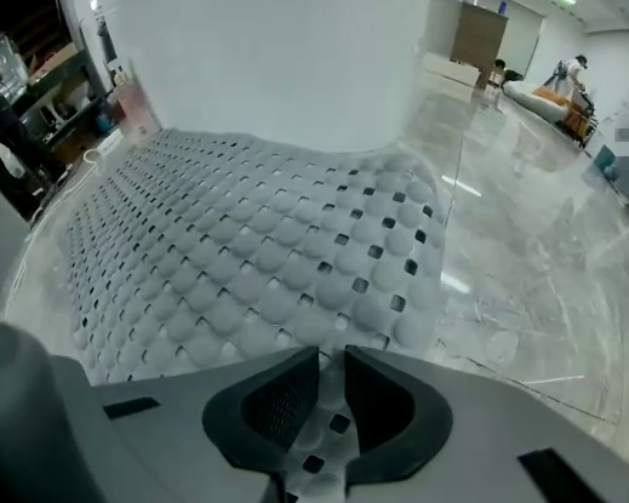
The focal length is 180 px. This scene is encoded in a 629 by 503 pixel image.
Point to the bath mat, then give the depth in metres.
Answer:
(252, 235), 0.150 metres

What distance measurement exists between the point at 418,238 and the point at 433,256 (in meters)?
0.018

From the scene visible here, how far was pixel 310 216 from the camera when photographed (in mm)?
154

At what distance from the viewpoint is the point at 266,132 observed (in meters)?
0.236

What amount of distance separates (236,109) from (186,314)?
0.911ft

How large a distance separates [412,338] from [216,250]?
0.159m

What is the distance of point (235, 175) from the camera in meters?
0.203

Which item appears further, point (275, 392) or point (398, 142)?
point (398, 142)

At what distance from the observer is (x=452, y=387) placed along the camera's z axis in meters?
0.046

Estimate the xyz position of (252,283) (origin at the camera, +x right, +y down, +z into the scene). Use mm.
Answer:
(-44, 22, 127)

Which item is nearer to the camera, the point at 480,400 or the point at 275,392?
the point at 480,400

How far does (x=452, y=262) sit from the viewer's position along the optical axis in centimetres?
12.6

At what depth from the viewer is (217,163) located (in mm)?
226

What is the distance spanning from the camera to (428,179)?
15.1 centimetres

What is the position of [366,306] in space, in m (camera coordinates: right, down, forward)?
(0.032, 0.034, 0.109)

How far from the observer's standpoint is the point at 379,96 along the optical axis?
6.16 inches

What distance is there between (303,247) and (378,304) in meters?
0.067

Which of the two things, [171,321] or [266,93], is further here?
[266,93]
